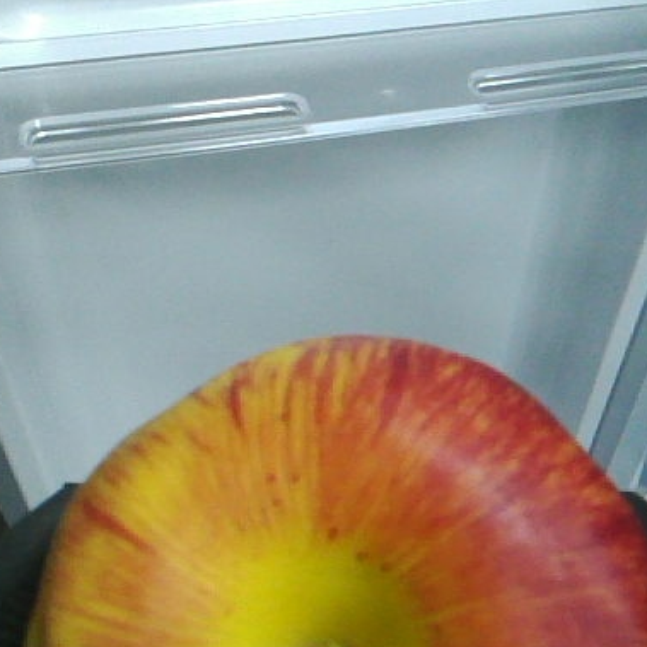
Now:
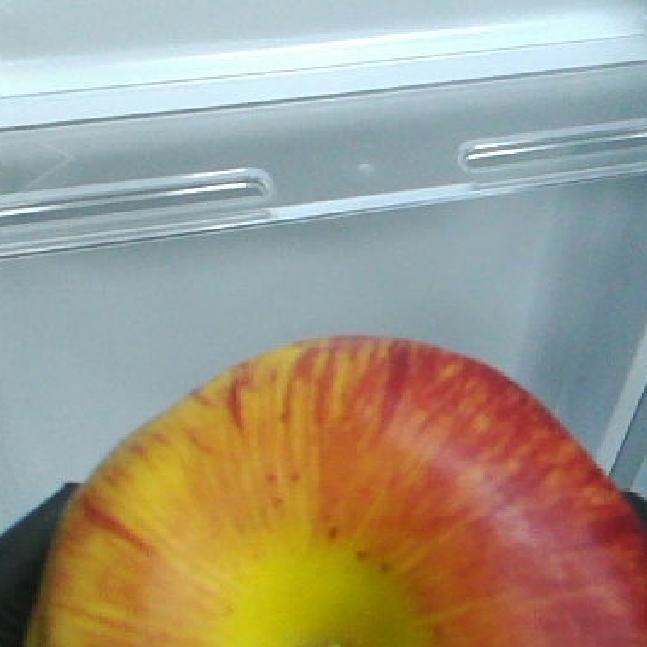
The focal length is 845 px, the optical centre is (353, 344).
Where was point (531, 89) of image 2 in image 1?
[533, 28]
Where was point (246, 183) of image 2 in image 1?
[283, 106]
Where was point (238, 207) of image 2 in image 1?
[277, 124]
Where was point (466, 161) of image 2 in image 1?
[477, 88]
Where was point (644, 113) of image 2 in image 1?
[634, 47]
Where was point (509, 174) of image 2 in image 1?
[516, 98]
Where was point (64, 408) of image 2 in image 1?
[102, 342]
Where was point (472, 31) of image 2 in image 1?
out of view
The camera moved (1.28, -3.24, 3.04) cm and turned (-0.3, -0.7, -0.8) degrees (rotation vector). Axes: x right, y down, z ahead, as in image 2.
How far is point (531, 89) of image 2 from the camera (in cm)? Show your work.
Same point in image 1: (533, 28)
Lens distortion: small
Without the rotation = (533, 28) rotated by (0.3, 0.7, 0.8) degrees = (549, 25)
Shift in y = 25 - 89 = -64 px
Pixels from centre = 25 - 344 = -319 px
Depth = (focal length * move down - pixels from centre * move ahead) / shift = (845 * (-3.24) - (-319) * 3.04) / (-64) = (-2737.8 - (-969.76)) / (-64) = -1768.04 / (-64) = 27.6 cm
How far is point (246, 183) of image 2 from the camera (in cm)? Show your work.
Same point in image 1: (283, 106)
Lens distortion: small
Without the rotation = (283, 106) rotated by (0.3, 0.7, 0.8) degrees = (297, 101)
Shift in y = 101 - 183 = -82 px
Pixels from centre = 101 - 344 = -243 px
Depth = (focal length * move down - pixels from centre * move ahead) / shift = (845 * (-3.24) - (-243) * 3.04) / (-82) = (-2737.8 - (-738.72)) / (-82) = -1999.08 / (-82) = 24.4 cm
